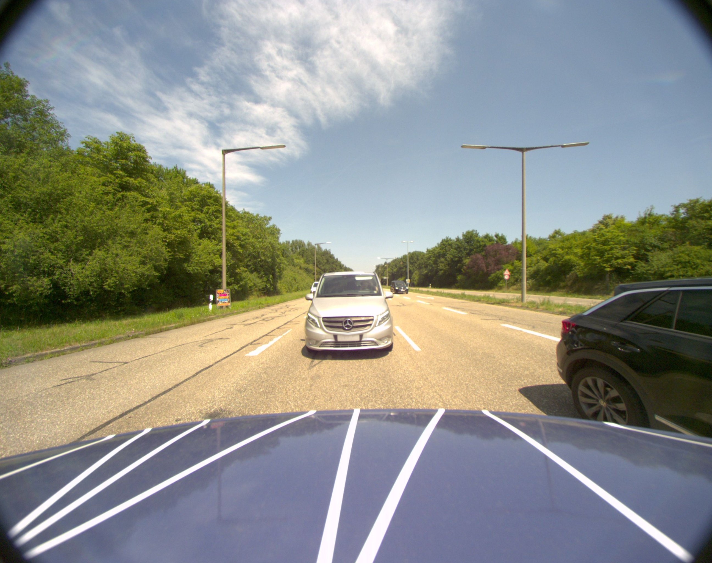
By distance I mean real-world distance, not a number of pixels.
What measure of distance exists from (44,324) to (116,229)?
15.6ft

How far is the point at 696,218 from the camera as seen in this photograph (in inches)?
831

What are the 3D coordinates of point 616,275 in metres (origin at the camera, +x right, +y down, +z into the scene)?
(25.66, -0.86, 24.73)

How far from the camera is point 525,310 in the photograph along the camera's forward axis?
41.6ft

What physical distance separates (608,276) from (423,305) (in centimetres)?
2052

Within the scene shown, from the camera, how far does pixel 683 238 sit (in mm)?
21504

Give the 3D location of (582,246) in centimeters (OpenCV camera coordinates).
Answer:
(2591, -429, 2876)

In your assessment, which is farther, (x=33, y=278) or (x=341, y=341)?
(x=33, y=278)

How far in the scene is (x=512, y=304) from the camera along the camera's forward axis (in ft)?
47.3

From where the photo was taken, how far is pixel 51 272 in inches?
354

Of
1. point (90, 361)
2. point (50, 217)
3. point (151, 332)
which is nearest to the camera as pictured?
point (90, 361)

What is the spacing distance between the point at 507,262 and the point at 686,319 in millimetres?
47975

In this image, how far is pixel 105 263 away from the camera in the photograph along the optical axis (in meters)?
9.42

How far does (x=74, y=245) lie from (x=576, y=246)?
41369 mm

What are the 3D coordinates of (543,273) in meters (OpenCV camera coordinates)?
(24.58, -1.47, 33.07)

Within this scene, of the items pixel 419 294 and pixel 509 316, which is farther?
pixel 419 294

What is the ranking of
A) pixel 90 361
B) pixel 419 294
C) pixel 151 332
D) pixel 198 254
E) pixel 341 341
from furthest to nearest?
pixel 419 294
pixel 198 254
pixel 151 332
pixel 90 361
pixel 341 341

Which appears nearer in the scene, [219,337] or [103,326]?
[219,337]

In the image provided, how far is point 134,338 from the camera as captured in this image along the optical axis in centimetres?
754

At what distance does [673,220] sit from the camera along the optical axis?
76.2ft

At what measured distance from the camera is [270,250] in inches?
1186

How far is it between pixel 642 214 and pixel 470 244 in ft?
101

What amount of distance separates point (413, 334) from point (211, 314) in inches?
387
